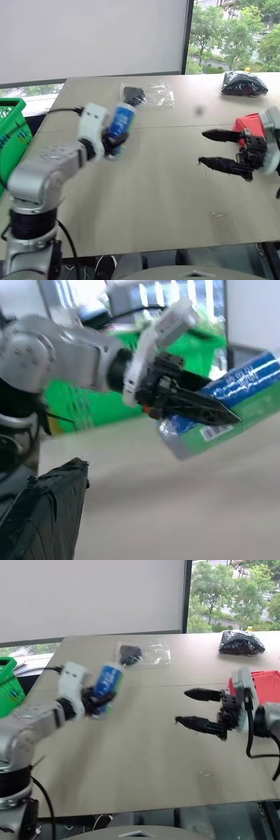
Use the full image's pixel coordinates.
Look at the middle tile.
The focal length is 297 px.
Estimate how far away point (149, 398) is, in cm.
30.8
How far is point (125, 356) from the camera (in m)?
0.318
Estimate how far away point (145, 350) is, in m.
0.295
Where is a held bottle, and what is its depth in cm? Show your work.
Pixel: (235, 399)
Endpoints: (217, 380), (245, 430)
Span in pixels = sqrt((245 - 217)**2 + (430 - 380)**2) = 57 px
True span ~ 6.3 cm
Distance = focal length * true span / span in pixels = 297 * 6.3 / 57 = 32.8 cm
